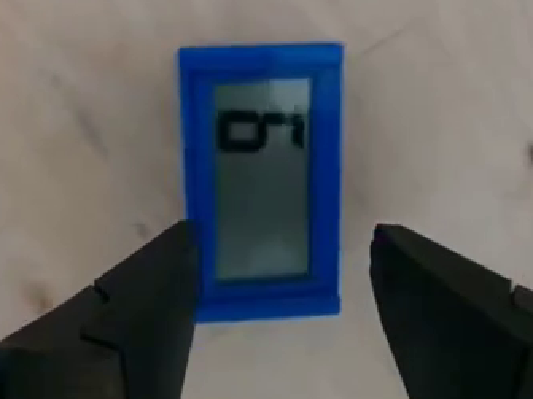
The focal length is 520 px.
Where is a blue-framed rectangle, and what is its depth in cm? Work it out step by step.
Pixel: (296, 291)
Edge pixels: (260, 44), (269, 316)
Span in the image = sqrt((269 - 260)^2 + (316 - 44)^2) = 272 px
Actual span ≈ 6.4 cm
Depth = focal length * actual span / span in the image = 520 * 6.4 / 272 = 12.2 cm
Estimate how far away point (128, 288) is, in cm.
7.2
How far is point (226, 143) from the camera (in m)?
0.118
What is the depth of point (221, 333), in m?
0.143
